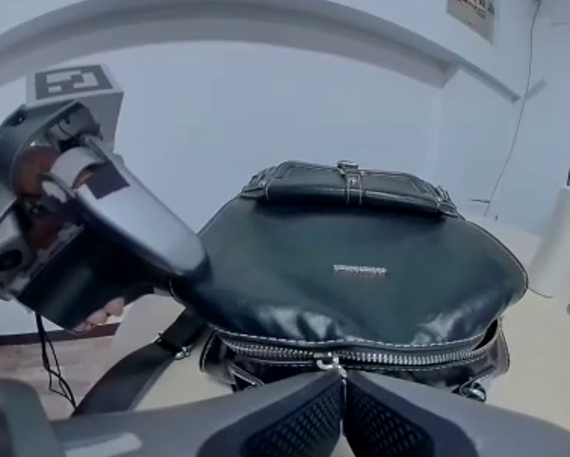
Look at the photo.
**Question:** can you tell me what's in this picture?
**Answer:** a shiny dark bag with a big zipper sits on a pale surface in front of a gripper's jaws, with another gripper-like device on the left and a plain light wall behind.

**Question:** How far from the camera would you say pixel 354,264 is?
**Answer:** Around 5.8 inches.

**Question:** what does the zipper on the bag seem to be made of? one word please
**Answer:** metal

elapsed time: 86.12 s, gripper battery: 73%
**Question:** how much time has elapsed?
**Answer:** 86.12 s

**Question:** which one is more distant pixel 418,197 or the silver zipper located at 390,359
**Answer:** Pixel 418,197.

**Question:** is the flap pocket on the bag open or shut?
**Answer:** the flap pocket looks shut.

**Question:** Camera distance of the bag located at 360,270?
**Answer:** Around 5.6 inches.

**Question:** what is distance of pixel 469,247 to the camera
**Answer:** Around 5.6 inches.

